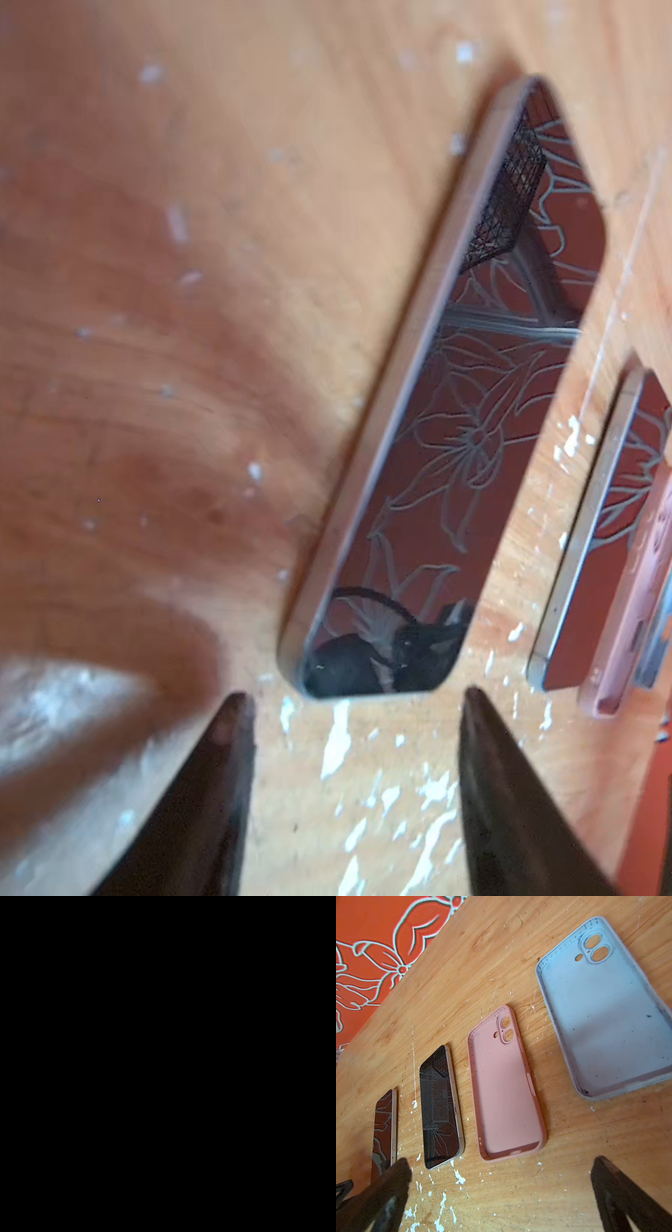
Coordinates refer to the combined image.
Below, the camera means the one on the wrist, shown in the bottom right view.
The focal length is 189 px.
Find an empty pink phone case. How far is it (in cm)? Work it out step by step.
Location: (507, 1093)
Edge pixels: (482, 1021), (516, 1155)
Size in pixels = √((516 − 482)² + (1155 − 1021)²) = 138 px
Actual size ≈ 15.2 cm
Distance from the camera = focal length × actual size / size in pixels = 189 × 15.2 / 138 = 20.8 cm
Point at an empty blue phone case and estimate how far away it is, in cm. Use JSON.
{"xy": [614, 1021], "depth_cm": 14.7}
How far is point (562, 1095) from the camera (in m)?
0.162
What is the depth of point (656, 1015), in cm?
13.1
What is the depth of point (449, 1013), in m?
0.314
